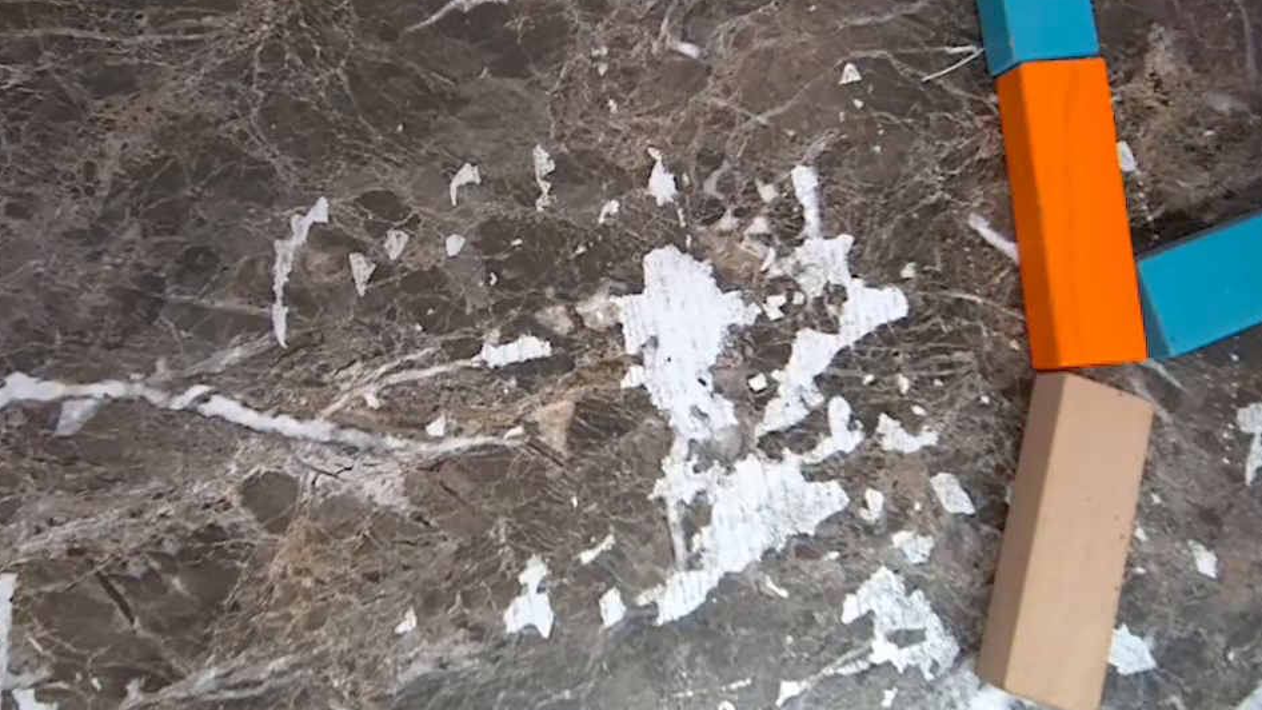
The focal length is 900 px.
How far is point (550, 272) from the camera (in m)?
0.272
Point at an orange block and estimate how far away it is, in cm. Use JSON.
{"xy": [1061, 130], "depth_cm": 27.7}
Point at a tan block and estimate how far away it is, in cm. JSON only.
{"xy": [1069, 523], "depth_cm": 26.5}
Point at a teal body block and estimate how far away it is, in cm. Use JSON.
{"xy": [1255, 268], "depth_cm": 27.9}
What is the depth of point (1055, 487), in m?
0.266
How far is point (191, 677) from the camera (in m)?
0.251
